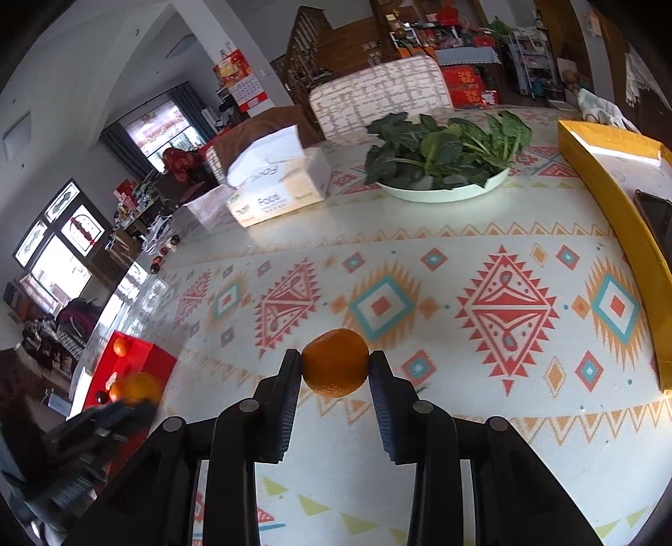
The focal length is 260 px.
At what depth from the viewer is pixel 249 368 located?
0.666 ft

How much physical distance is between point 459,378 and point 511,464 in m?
0.09

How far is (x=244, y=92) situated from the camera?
188.6 cm

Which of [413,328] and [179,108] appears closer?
[413,328]

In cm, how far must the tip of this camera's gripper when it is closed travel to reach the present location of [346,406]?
4.2

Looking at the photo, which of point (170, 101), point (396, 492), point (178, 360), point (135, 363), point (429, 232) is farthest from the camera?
point (170, 101)

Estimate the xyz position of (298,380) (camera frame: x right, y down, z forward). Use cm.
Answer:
(-1.5, 3.9, 10.7)

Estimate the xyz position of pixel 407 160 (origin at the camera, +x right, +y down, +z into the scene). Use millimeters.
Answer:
(76, -130, 228)

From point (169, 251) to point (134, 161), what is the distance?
5.63m

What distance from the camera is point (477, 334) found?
14.0 cm

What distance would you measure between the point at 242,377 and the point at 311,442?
8.8cm

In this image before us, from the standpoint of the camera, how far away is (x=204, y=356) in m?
0.24

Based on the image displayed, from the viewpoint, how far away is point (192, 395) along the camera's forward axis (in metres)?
0.21

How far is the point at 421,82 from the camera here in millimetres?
516

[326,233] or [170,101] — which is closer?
[326,233]

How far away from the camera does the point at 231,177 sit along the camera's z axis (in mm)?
342

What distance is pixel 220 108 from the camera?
220.8 centimetres

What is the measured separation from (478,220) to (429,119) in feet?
0.45

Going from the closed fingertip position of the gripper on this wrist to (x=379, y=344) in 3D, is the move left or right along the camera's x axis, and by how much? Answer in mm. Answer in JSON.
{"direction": "right", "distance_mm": 31}

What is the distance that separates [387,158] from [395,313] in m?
0.17

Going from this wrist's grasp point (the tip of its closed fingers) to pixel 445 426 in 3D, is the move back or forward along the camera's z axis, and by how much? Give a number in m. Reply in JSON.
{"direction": "back", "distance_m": 0.062}

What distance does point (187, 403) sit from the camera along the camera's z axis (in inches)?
8.19

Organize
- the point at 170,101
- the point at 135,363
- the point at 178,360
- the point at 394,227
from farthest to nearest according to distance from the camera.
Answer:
1. the point at 170,101
2. the point at 135,363
3. the point at 178,360
4. the point at 394,227

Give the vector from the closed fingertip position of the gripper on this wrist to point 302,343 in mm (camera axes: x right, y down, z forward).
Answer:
(-24, 5, 67)

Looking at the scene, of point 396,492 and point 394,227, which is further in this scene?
point 394,227

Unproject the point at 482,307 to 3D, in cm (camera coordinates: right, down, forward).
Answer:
(9.9, 1.2, 14.8)

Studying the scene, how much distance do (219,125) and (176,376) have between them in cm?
311.8
